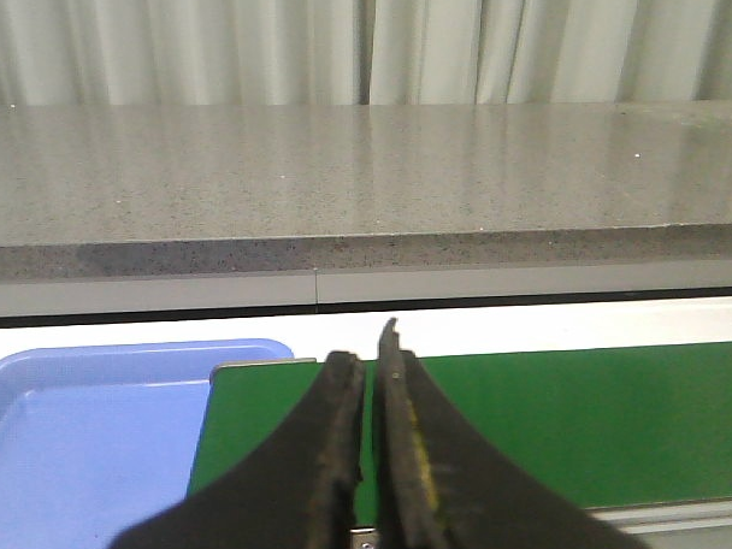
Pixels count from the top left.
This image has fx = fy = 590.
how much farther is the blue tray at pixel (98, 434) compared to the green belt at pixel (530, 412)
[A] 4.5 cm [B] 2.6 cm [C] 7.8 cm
[C] 7.8 cm

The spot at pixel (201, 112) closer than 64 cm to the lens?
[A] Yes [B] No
[B] No

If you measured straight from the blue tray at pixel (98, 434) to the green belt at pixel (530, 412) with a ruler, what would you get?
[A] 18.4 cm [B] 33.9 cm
[B] 33.9 cm

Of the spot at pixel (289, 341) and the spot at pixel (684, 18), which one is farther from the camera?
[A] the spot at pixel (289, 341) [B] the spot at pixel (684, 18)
[B] the spot at pixel (684, 18)

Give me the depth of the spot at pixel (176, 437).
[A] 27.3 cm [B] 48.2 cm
[B] 48.2 cm

